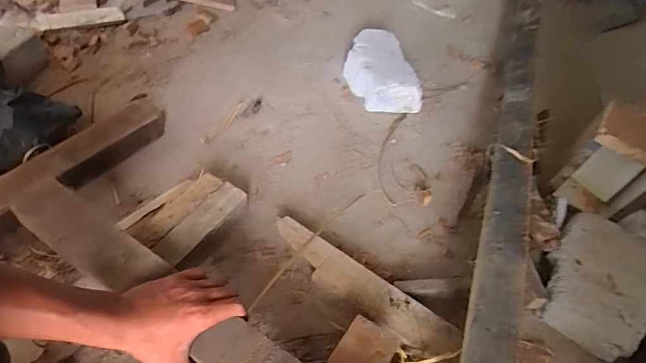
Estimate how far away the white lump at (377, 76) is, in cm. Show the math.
Edge pixels: (380, 29), (380, 113)
Real span: about 17.9 cm
Span in the image = 113 - 29 = 84 px
Focal length: about 410 px
Depth = focal length * real span / span in the image = 410 * 17.9 / 84 = 87.4 cm
